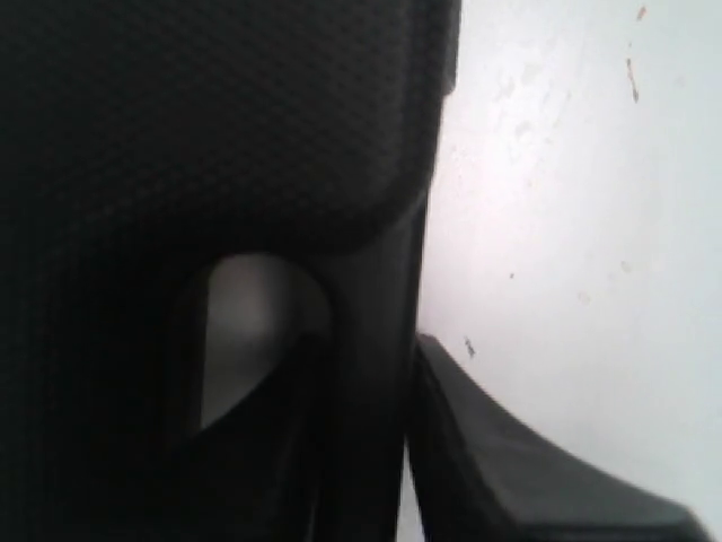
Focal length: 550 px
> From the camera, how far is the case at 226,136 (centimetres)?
approximately 6.7 centimetres
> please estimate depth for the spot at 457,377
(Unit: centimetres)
approximately 9.6 centimetres
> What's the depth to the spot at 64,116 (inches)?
approximately 2.6 inches
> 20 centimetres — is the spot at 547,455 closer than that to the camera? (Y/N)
Y
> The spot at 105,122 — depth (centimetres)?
approximately 6.6 centimetres
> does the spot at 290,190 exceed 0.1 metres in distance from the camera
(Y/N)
N
